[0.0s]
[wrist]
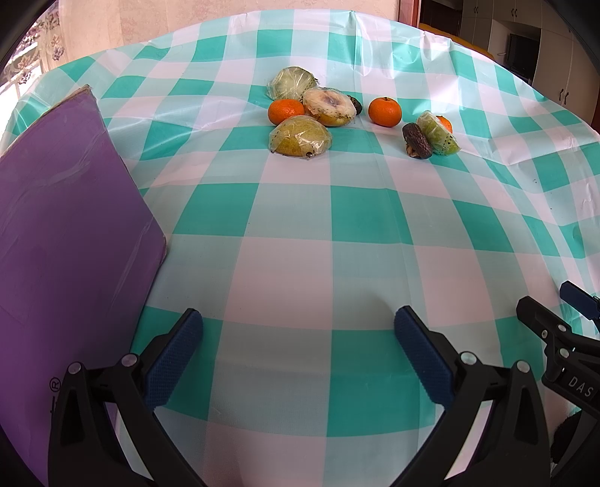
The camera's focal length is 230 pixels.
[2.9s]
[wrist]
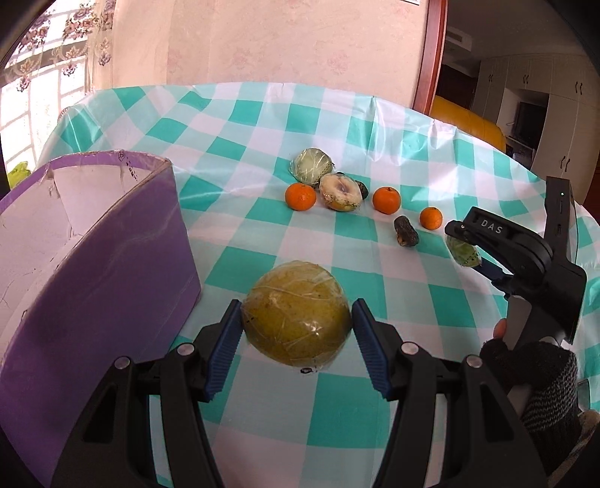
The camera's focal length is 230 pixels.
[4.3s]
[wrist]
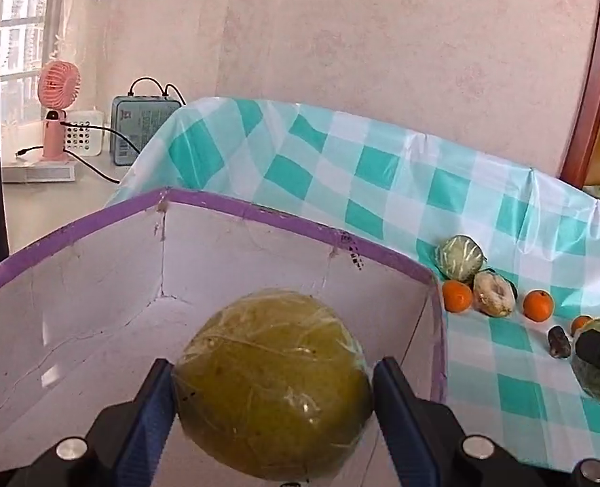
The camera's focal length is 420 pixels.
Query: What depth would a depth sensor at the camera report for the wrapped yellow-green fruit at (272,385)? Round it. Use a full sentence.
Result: The camera depth at the wrapped yellow-green fruit at (272,385) is 0.10 m.
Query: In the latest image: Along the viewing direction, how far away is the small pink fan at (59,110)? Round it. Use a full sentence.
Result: The camera sees the small pink fan at (59,110) at a depth of 0.62 m.
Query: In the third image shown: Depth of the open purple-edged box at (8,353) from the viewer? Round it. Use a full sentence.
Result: The open purple-edged box at (8,353) is at a depth of 0.22 m.
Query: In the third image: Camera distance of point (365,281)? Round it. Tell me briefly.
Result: The distance from the camera to point (365,281) is 0.33 m.
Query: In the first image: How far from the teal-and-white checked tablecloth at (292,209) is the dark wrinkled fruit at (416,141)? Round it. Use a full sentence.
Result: The distance of the dark wrinkled fruit at (416,141) from the teal-and-white checked tablecloth at (292,209) is about 0.15 m.
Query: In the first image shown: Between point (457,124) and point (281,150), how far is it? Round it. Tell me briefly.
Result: Straight-line distance, point (281,150) to point (457,124): 0.29 m.
